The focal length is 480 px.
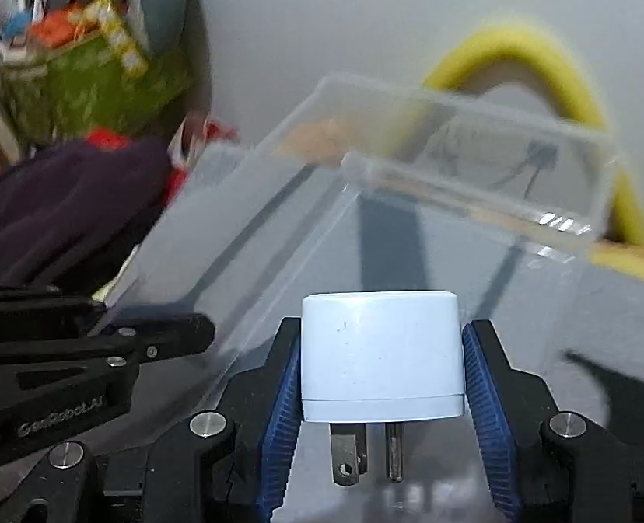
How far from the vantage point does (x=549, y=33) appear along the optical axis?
2.669ft

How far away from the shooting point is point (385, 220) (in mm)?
280

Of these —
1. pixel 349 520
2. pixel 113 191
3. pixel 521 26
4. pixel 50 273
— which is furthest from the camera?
pixel 521 26

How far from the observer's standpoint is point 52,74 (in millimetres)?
1045

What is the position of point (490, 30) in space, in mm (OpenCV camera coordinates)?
(342, -477, 868)

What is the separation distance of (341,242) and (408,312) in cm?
16.8

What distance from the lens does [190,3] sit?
4.110ft

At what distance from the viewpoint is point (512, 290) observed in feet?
0.765

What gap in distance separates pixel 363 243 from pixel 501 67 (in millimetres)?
843

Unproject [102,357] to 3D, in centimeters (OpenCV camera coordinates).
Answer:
(-7.9, 3.5, 15.8)

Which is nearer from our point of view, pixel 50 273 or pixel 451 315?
pixel 451 315

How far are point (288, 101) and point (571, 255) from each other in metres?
1.212

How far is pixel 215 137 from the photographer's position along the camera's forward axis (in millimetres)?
1416

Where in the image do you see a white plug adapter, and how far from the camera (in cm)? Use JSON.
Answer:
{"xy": [380, 357], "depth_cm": 10.6}

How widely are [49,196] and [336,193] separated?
0.380 meters

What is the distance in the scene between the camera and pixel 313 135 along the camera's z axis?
0.256 m

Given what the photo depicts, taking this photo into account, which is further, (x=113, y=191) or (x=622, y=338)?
(x=113, y=191)

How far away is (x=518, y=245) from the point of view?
0.813ft
